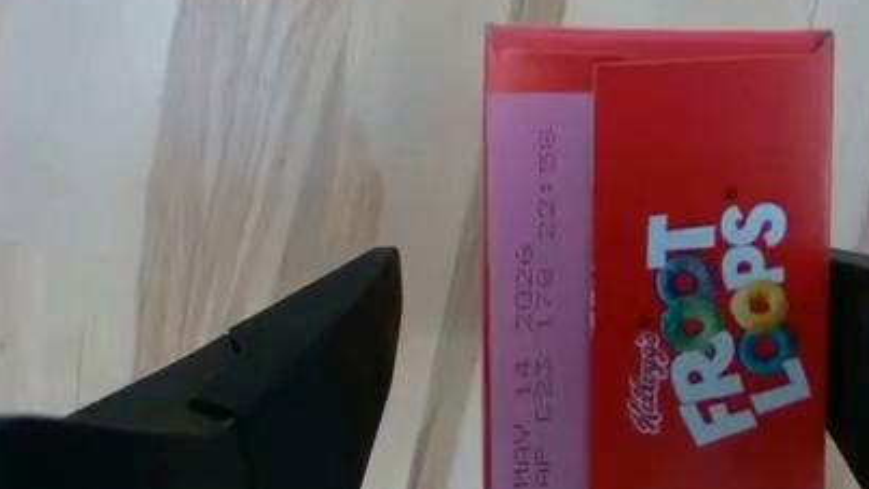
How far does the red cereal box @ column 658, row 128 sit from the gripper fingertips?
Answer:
1.4 inches in a straight line.
